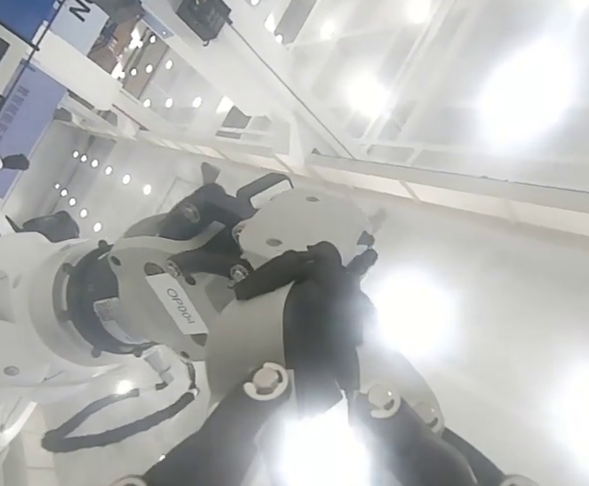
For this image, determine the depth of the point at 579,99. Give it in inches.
149.4

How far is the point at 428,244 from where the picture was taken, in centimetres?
458.8

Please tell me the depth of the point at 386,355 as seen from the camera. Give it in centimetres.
10.4

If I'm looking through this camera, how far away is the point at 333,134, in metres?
6.141

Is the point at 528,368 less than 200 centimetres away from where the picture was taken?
no

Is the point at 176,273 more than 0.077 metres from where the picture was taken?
yes

